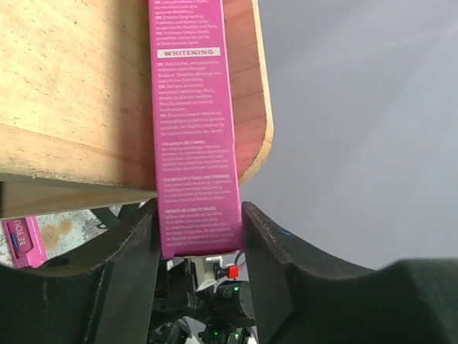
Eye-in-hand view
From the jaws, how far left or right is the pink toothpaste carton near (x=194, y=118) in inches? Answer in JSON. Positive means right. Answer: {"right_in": -0.1}
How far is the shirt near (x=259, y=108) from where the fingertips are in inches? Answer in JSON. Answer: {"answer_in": null}
